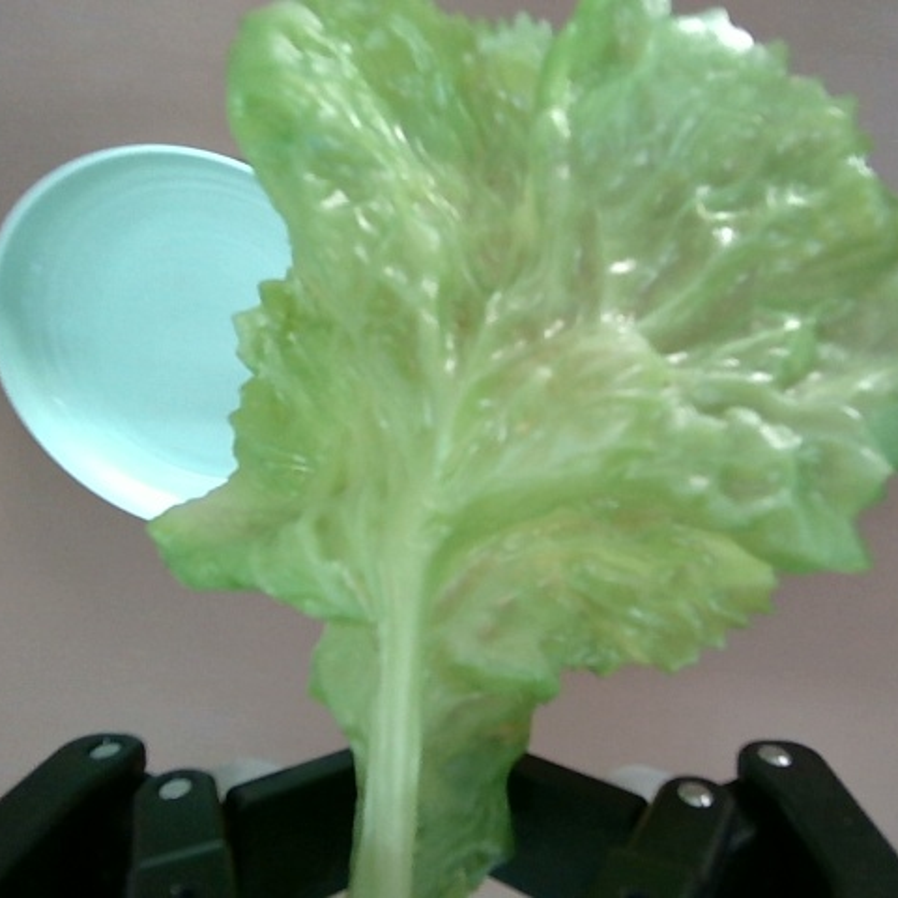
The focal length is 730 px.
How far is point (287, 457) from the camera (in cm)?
10.1
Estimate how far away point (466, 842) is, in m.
0.110
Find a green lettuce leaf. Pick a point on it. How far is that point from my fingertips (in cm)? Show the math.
Where the fingertips would meet: at (456, 715), depth: about 16.4 cm
Green lettuce leaf: at (601, 345), depth: about 8.9 cm
Ahead = object depth - fingertip depth = 8.9 - 16.4 = -7.5 cm
Right of the fingertips: about 2.3 cm
Down from the fingertips: about -7.3 cm
Distance = sqrt(ahead^2 + right^2 + down^2) = sqrt((-7.5)^2 + 2.3^2 + (-7.3)^2) = 10.7 cm
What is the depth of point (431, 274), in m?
0.088
